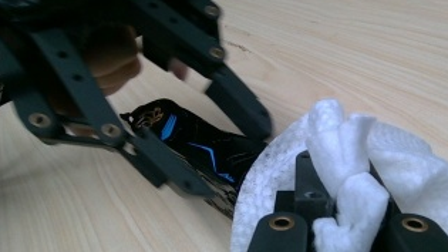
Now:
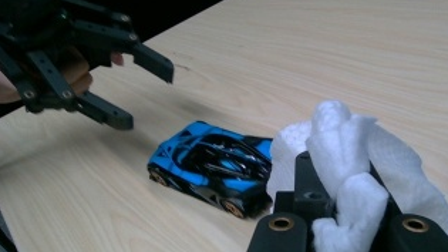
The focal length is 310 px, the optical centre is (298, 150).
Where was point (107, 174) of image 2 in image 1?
[132, 202]
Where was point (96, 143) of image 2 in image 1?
hidden
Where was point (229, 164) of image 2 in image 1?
hidden
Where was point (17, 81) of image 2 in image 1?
moved
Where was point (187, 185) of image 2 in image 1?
out of view
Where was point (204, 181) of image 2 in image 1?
out of view
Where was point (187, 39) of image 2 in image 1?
[241, 9]
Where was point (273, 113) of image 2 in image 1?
hidden
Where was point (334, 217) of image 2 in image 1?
moved
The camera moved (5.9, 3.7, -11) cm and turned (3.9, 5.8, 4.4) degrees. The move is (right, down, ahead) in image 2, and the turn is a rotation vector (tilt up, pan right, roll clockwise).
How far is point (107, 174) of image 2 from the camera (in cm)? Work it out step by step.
Same point in image 1: (132, 202)
Lens distortion: small
With the camera's turn undone = (132, 202) rotated by (-3.9, -5.8, -4.4) degrees = (92, 243)
Parallax in y = 243 - 174 = 69 px
Pixels from centre = 243 - 150 = 93 px
Depth = (focal length * move down - pixels from centre * move ahead) / parallax = (310 * 3.7 - 93 * (-11)) / 69 = (1147 - (-1023)) / 69 = 2170 / 69 = 31.4 cm
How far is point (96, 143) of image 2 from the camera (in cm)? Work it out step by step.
Same point in image 1: hidden, so can't triangulate
Estimated depth ≈ 36.0 cm
